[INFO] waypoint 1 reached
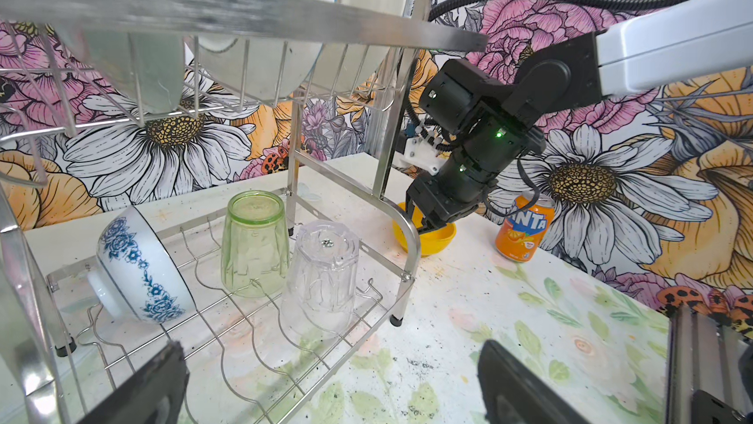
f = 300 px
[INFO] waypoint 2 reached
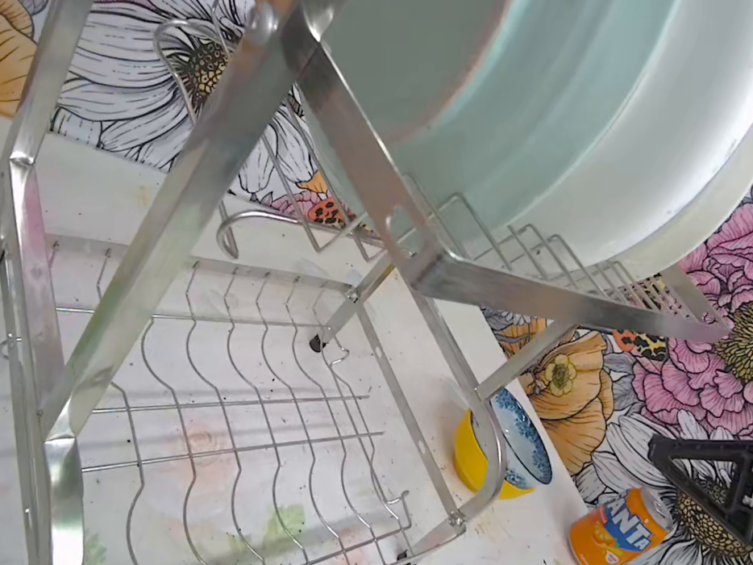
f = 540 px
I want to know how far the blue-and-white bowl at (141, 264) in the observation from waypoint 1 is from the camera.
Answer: 25.1 centimeters
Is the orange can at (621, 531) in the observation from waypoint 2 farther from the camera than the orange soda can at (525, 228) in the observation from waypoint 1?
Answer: yes
